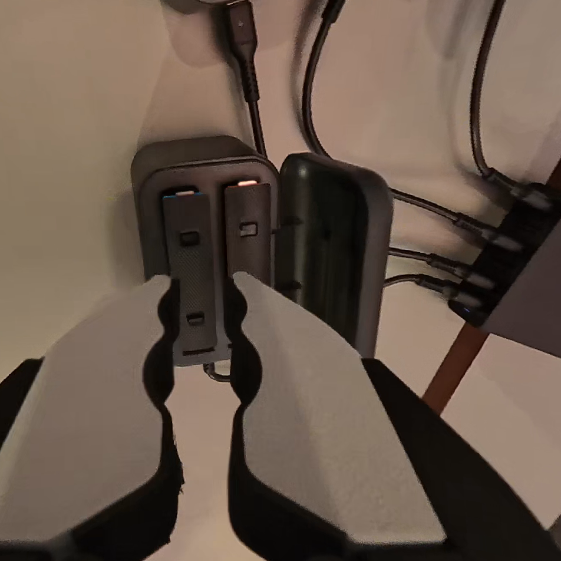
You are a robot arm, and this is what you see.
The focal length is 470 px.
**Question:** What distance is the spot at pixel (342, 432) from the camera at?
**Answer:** About 0.080 m.

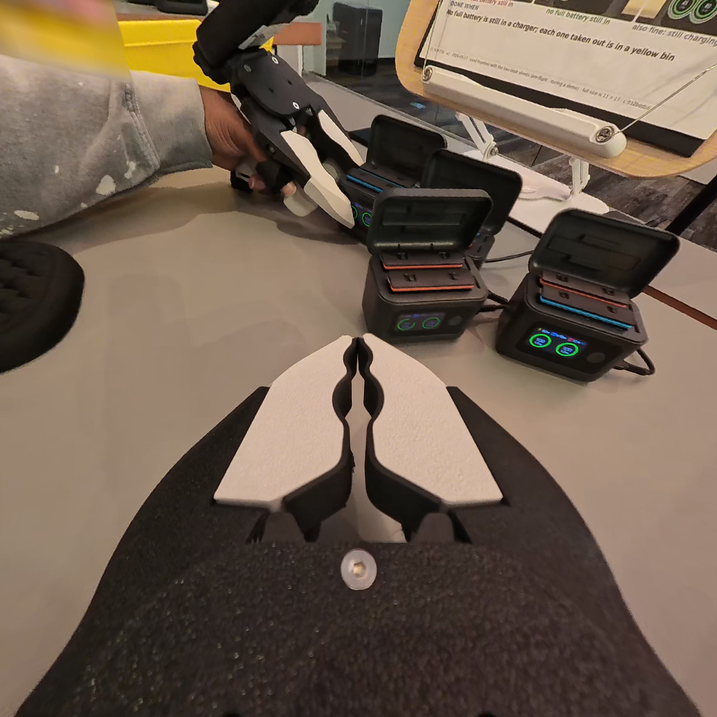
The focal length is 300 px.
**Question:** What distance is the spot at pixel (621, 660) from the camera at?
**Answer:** About 0.043 m.

